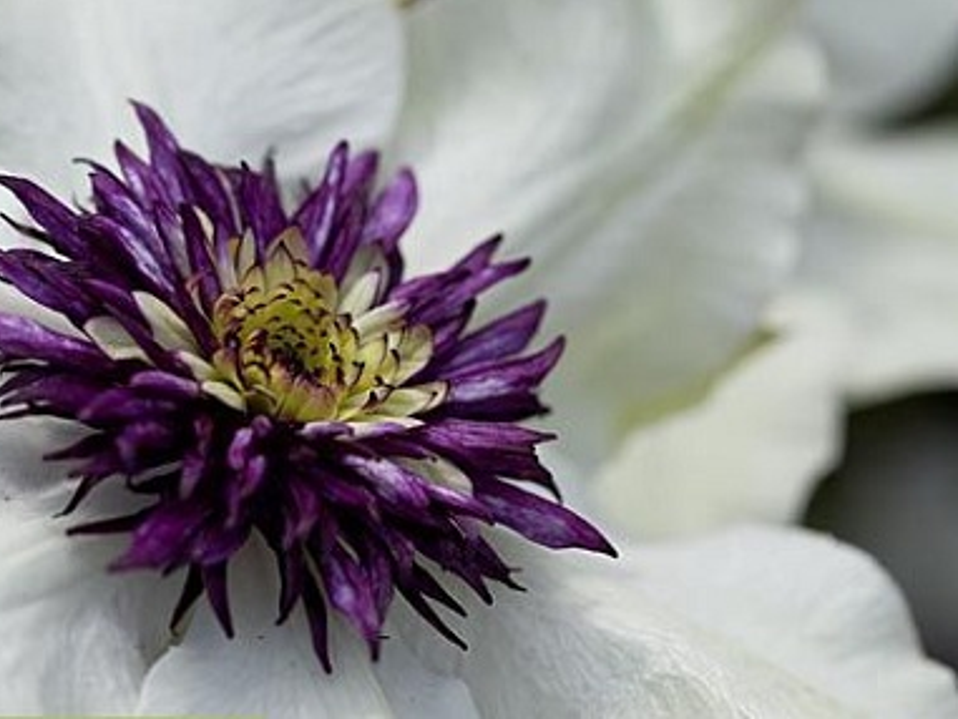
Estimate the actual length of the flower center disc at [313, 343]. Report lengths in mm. 15 mm.
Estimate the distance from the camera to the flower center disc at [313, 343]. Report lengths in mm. 261 mm.
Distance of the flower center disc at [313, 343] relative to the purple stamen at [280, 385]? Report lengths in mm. 5 mm.
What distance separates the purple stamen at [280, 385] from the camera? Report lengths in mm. 258 mm.
